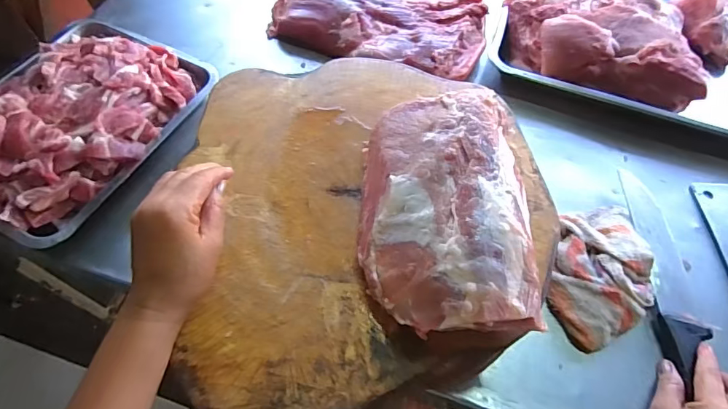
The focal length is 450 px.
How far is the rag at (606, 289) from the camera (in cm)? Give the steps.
Edges: (598, 209), (597, 351)
Actual size: about 16.1 cm
Apparent size = sqrt((598 - 597)^2 + (351 - 209)^2) = 142 px
Depth = focal length * actual size / apparent size = 450 * 16.1 / 142 = 51.0 cm
